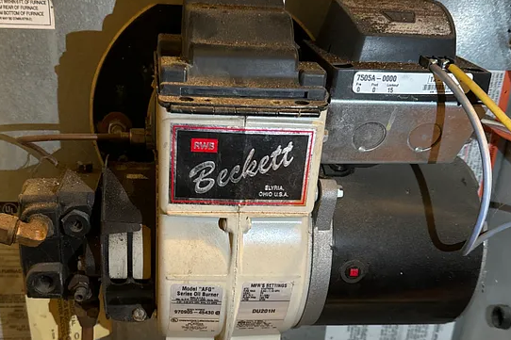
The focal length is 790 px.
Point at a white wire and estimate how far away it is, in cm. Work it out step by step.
Pixel: (483, 153)
Endpoints: (441, 68), (477, 243)
Size in the image = √((477 - 441)² + (243 - 68)²) = 179 px
Real size ≈ 14.3 cm
Depth = focal length · real size / size in the image = 790 · 14.3 / 179 = 63.1 cm
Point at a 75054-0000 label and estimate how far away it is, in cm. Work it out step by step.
Pixel: (397, 83)
Endpoints: (352, 82), (472, 76)
Size in the image = √((472 - 352)² + (82 - 76)²) = 120 px
Real size ≈ 9.9 cm
Depth = focal length · real size / size in the image = 790 · 9.9 / 120 = 65.2 cm
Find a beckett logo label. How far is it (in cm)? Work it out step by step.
Pixel: (239, 165)
Endpoints: (171, 167), (308, 165)
Size in the image = √((308 - 171)² + (167 - 165)²) = 137 px
Real size ≈ 10.4 cm
Depth = focal length · real size / size in the image = 790 · 10.4 / 137 = 60.0 cm
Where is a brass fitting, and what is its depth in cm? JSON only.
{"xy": [12, 229], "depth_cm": 65.5}
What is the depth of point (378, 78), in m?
0.645
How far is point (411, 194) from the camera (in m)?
0.709
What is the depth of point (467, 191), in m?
0.724
